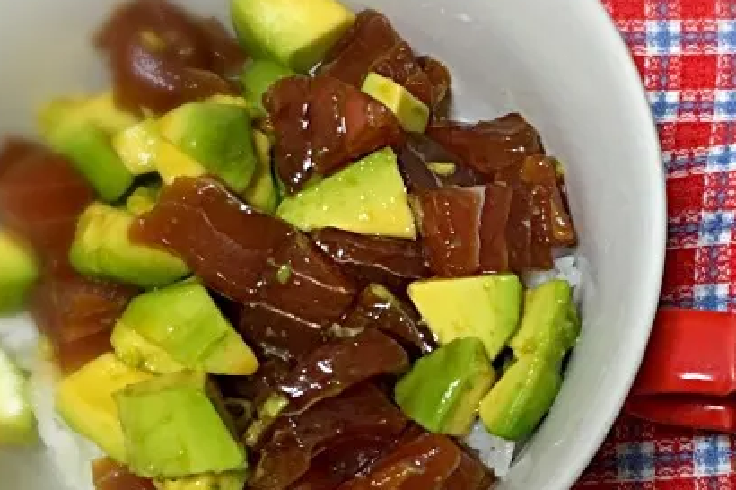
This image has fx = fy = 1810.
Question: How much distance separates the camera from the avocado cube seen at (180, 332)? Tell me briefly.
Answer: I'd estimate 13.6 in.

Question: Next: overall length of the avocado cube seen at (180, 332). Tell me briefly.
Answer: About 1.1 in.

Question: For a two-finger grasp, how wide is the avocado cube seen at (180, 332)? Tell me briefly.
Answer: Somewhere near 0.7 in.

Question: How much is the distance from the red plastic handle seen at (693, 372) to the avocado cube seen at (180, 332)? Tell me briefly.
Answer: 3.9 in

